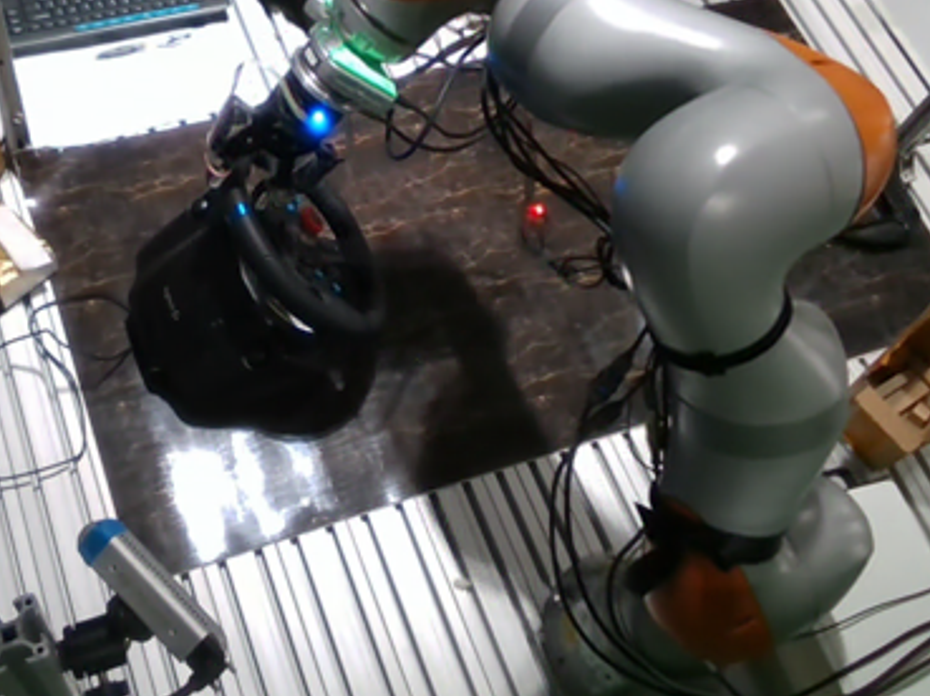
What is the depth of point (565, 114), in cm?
91.0
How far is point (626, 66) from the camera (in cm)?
87.2
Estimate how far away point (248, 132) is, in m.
1.218
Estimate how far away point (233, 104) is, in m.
1.172
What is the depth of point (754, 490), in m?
0.899
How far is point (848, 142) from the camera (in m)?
0.777
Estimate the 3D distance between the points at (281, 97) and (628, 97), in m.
0.397
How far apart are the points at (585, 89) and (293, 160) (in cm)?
40.6
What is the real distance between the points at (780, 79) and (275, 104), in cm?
52.2
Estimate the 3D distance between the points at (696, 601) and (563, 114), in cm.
41.3
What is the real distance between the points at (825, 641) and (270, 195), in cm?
69.5
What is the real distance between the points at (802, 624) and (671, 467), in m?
0.169
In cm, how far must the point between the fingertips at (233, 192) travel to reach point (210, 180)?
3.5
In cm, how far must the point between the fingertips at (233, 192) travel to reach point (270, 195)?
4.2
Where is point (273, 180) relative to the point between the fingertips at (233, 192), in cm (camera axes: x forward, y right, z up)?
-0.3, 4.5, 1.4
